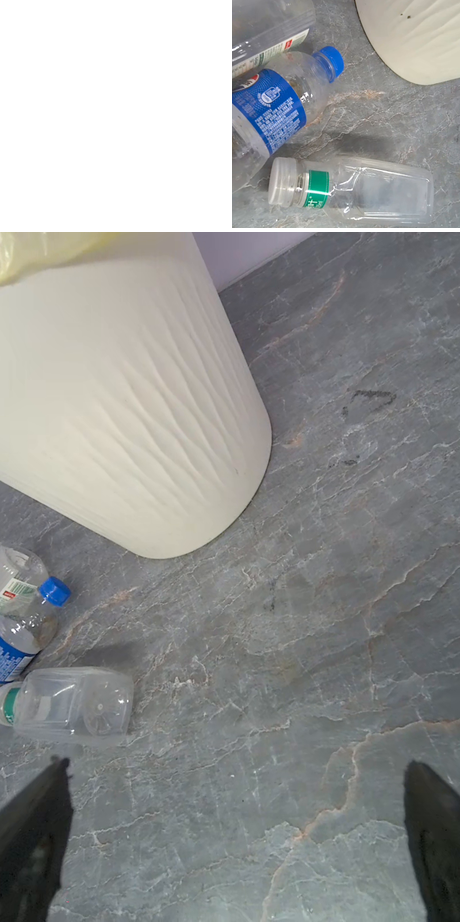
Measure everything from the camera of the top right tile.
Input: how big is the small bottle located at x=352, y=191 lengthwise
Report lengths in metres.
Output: Around 0.161 metres
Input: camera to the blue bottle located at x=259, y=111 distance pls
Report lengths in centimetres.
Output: Around 15.7 centimetres
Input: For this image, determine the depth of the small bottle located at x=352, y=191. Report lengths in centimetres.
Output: Around 20.0 centimetres
